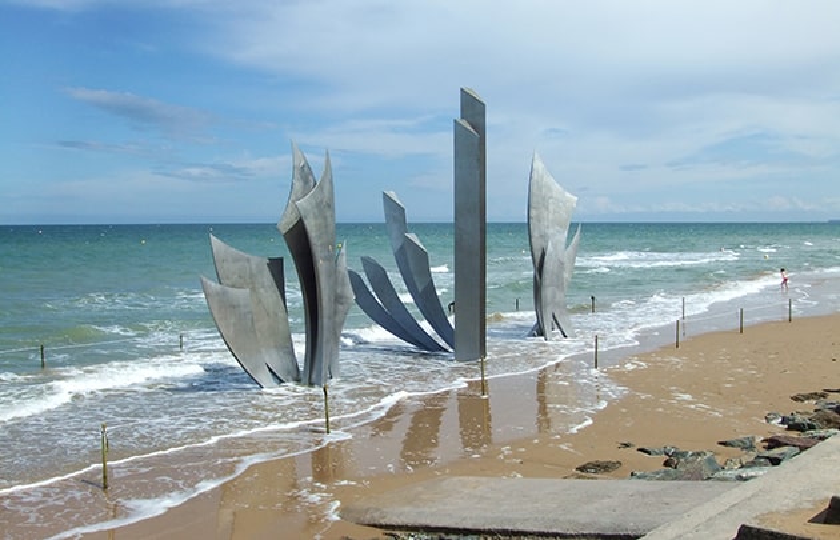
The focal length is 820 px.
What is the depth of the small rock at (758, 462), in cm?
834.8
